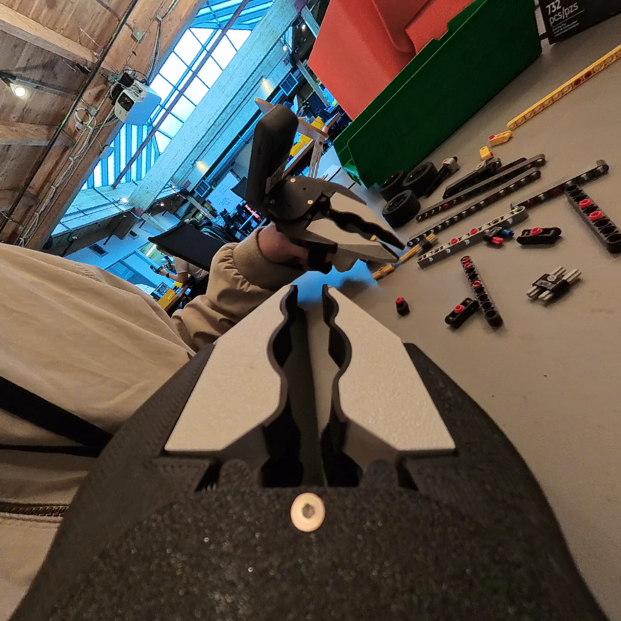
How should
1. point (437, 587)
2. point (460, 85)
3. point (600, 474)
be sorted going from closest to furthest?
point (437, 587)
point (600, 474)
point (460, 85)

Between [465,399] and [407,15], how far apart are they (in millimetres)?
732

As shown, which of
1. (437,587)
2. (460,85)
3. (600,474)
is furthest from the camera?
(460,85)

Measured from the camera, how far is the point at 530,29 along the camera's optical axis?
1.240ft

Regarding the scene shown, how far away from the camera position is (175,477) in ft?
0.190

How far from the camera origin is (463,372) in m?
0.167

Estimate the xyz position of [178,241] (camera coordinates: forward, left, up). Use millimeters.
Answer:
(1249, 574, 297)

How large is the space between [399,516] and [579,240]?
0.208 meters

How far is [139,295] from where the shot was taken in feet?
1.306

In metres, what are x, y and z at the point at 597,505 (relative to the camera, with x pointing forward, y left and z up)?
(0.097, -0.102, -0.070)

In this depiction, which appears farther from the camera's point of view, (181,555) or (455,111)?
(455,111)

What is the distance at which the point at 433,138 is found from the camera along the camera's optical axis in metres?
0.438

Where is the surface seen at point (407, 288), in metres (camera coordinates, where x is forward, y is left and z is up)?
(0.262, -0.091, 0.019)

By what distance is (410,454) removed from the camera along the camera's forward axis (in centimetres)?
6.1

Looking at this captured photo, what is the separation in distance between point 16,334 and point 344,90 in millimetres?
896

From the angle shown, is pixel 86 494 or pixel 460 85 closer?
pixel 86 494

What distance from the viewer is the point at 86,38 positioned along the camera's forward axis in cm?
363.2

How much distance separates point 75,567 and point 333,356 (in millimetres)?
85

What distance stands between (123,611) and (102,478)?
0.088ft

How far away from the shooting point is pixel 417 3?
0.522m

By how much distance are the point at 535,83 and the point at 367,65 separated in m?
0.391

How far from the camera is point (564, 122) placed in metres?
0.259

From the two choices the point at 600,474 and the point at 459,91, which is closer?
the point at 600,474
